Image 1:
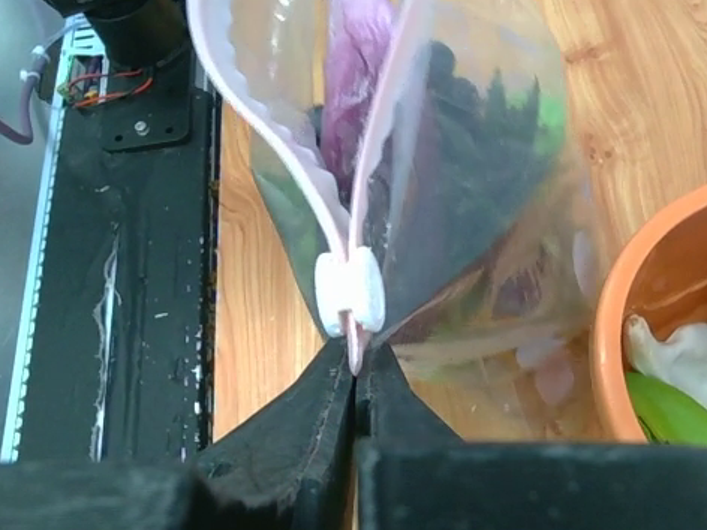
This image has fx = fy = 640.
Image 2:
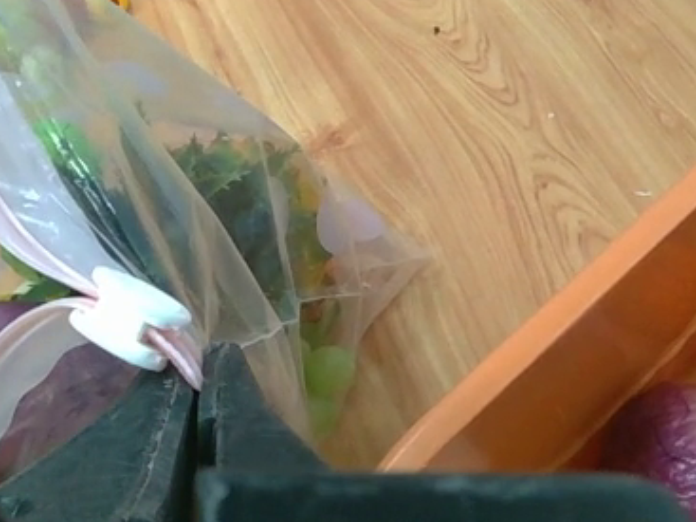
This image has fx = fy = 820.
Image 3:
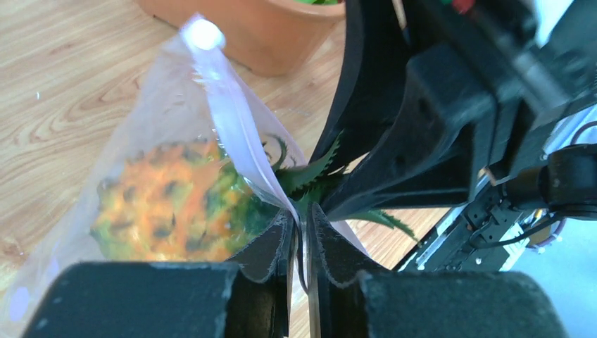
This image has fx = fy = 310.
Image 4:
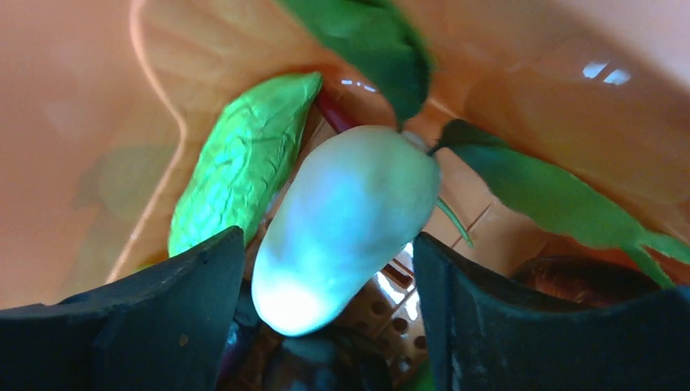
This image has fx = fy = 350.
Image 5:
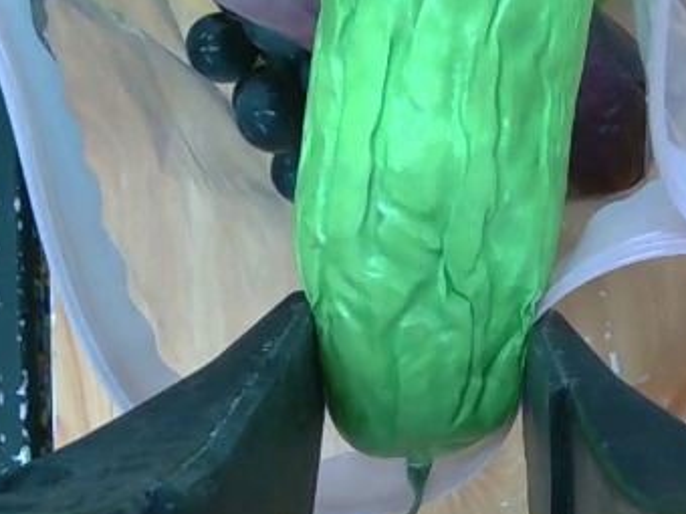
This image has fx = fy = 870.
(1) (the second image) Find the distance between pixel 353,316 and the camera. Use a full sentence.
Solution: Looking through the camera, pixel 353,316 is about 0.382 metres away.
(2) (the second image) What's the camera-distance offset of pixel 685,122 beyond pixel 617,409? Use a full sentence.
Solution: The camera's distance to pixel 685,122 is greater than its distance to pixel 617,409 by 0.140 metres.
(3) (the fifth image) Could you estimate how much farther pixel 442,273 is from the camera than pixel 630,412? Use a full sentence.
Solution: The front-to-back separation from pixel 630,412 back to pixel 442,273 is 0.029 metres.
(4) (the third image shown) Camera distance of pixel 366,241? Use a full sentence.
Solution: Along the camera's viewing axis, pixel 366,241 is 0.398 metres out.
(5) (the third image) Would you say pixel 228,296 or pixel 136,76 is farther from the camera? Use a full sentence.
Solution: Comparing how far pixel 228,296 and pixel 136,76 are from the camera, the farther is pixel 136,76.
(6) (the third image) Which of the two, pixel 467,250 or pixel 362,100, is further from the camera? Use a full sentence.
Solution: Of the two, pixel 467,250 and pixel 362,100, the farther is pixel 467,250.
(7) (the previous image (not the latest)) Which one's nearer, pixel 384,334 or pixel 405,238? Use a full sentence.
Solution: Of the two, pixel 384,334 and pixel 405,238, the one nearest the camera is pixel 405,238.
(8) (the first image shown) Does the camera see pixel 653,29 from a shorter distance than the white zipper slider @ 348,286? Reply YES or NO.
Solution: NO.
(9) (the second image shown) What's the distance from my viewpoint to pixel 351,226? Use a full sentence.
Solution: Measured from the camera, pixel 351,226 is 0.402 metres away.
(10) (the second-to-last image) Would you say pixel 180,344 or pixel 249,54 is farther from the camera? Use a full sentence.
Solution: Measured from the camera, the farther of pixel 180,344 and pixel 249,54 is pixel 249,54.
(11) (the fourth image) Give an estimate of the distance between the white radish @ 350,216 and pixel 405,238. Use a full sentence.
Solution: The white radish @ 350,216 and pixel 405,238 sit about 0.026 metres from each other.
